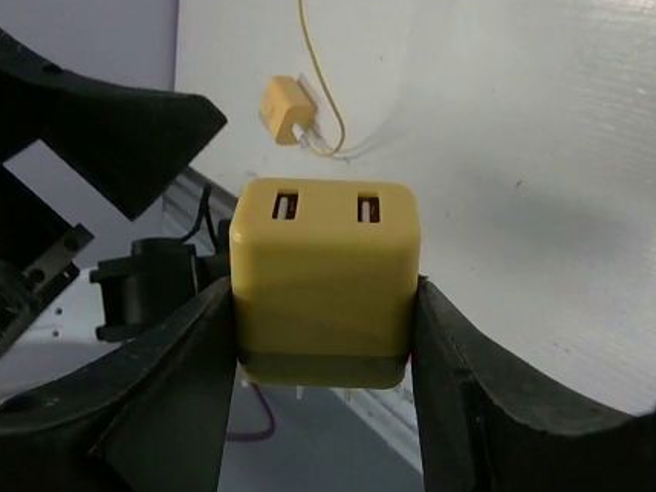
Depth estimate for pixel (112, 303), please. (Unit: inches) That's 19.2 in.
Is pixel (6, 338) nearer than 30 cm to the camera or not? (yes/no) yes
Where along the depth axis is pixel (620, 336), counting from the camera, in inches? Roughly 11.3 in.
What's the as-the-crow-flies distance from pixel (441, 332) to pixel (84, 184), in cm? Roughly 73.4 cm in a straight line.
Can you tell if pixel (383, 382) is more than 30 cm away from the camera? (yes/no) no
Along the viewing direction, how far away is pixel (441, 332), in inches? It's 4.2 in away.
